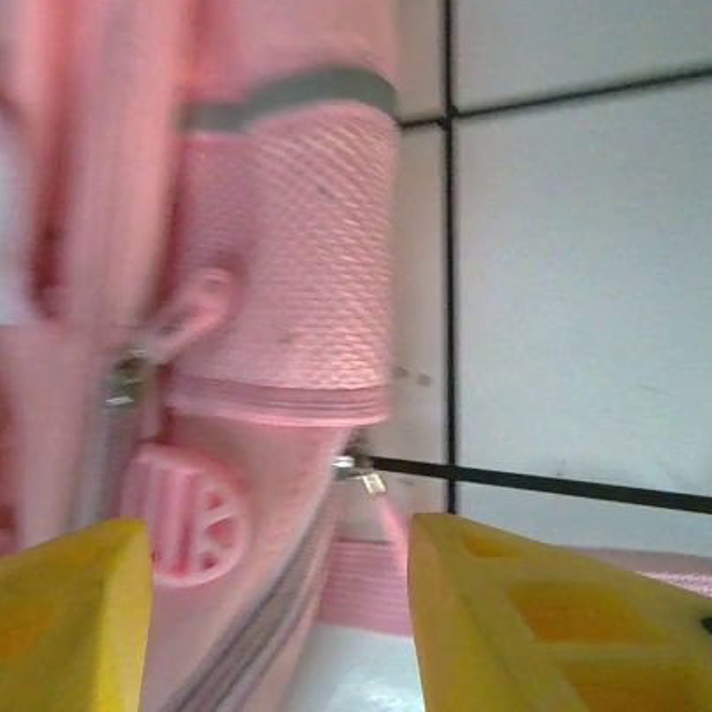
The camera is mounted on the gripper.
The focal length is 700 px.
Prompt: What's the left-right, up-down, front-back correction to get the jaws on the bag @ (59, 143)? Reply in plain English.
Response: Travel 2.4 inches left, 0.9 inches up and 5.3 inches forward.

